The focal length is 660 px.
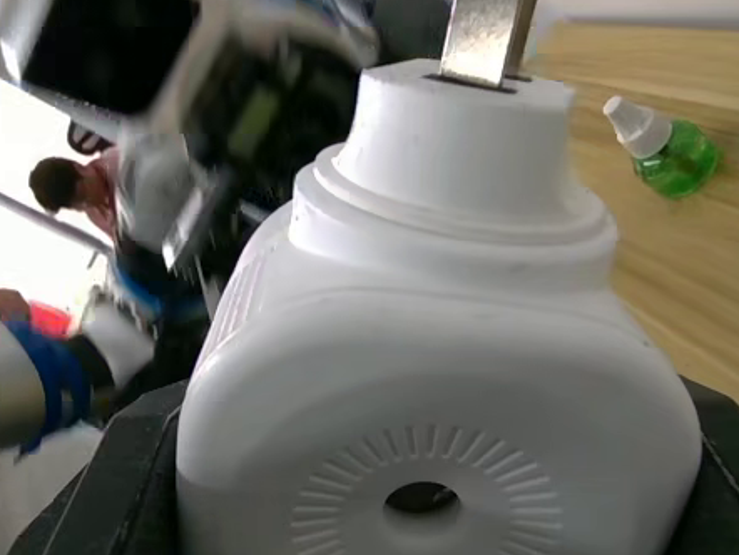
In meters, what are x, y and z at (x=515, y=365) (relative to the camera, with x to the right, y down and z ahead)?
(0.014, 0.008, 0.063)

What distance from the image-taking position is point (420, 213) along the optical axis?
0.066 meters

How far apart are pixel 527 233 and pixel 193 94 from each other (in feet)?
0.451

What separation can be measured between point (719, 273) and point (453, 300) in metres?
0.391

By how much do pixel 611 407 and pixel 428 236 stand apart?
0.025m

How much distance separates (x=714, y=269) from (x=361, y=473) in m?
0.397

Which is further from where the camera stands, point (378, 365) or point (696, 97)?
point (696, 97)

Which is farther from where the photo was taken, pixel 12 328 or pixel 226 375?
pixel 12 328

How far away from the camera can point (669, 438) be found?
0.218 ft

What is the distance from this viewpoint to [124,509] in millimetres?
63

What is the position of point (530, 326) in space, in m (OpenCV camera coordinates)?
(0.015, 0.005, 0.063)

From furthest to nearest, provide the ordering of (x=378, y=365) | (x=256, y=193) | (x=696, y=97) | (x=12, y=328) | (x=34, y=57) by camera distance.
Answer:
1. (x=696, y=97)
2. (x=12, y=328)
3. (x=256, y=193)
4. (x=34, y=57)
5. (x=378, y=365)

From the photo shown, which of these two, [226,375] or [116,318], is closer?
[226,375]

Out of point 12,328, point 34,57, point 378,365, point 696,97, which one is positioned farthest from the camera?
point 696,97

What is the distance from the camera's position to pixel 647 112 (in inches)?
16.29

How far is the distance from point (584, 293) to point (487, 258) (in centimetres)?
1.2

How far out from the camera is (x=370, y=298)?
0.209 ft

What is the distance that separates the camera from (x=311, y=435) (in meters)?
0.065

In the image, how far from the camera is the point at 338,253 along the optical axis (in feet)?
0.226

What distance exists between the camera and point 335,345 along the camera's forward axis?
0.205 feet

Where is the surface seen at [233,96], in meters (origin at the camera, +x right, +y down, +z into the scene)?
(-0.038, -0.050, 0.183)

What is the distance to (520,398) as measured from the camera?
64mm

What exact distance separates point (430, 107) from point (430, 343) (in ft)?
0.075
